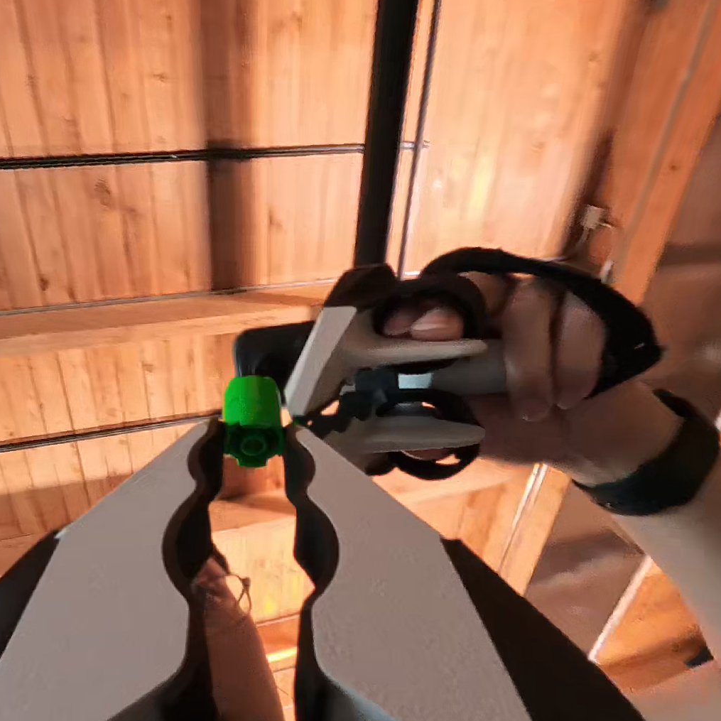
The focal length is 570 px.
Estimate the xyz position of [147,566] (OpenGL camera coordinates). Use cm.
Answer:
(-3.3, -3.2, -7.9)

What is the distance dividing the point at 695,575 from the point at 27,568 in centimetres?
32.3

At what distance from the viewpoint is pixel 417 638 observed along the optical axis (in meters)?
0.07

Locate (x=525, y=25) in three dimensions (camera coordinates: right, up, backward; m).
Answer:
(0.640, 1.356, -2.932)

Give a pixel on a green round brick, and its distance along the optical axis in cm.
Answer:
(250, 415), 14.0 cm

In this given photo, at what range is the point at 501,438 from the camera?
0.27 meters

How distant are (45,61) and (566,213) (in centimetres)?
258.9

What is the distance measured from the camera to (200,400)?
2.94 m

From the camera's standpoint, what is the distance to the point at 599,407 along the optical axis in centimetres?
27.7

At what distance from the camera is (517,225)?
3.37 m

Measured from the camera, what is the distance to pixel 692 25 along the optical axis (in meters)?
3.04

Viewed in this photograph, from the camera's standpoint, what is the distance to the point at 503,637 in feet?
0.25

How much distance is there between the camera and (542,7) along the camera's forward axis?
2932 millimetres

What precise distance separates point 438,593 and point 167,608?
3.9cm
